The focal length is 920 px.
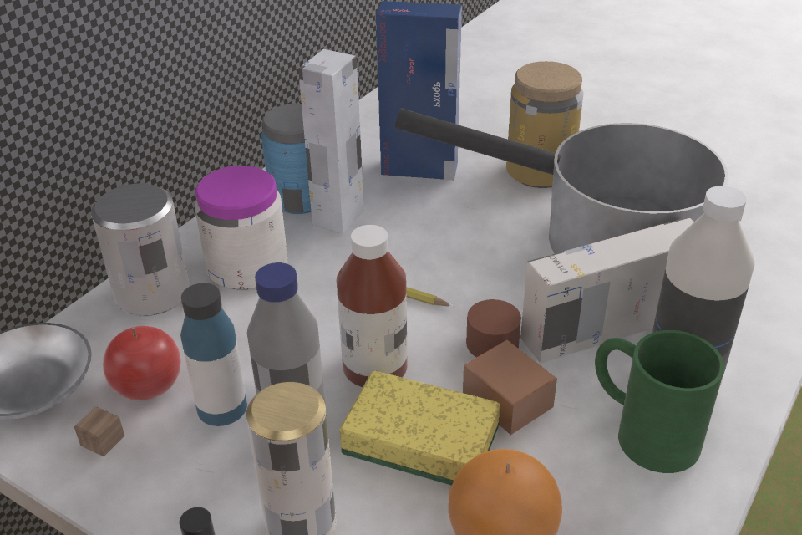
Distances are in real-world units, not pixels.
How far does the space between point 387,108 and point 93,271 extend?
393 millimetres

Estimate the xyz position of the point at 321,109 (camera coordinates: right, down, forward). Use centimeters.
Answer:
(-7.9, -15.6, 91.2)

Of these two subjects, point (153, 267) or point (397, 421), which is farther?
point (153, 267)

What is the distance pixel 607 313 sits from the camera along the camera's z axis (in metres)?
0.831

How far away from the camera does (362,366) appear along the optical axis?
80.0cm

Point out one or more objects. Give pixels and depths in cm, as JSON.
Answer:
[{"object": "box", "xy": [418, 84], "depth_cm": 100.9}]

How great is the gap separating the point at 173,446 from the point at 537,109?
1.703 feet

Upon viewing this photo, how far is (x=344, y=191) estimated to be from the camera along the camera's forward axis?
97.3 centimetres

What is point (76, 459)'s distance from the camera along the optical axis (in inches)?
29.77

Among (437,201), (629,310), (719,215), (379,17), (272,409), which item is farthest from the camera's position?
(437,201)

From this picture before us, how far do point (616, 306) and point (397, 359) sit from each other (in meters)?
0.204

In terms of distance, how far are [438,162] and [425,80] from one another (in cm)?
10.4

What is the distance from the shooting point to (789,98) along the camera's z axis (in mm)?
1224

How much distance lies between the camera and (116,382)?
2.544 ft

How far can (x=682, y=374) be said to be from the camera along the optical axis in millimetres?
751

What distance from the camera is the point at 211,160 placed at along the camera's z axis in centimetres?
119.4

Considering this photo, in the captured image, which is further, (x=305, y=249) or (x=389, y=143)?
(x=389, y=143)

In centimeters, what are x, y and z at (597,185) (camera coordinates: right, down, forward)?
(22.0, -9.1, 102.8)
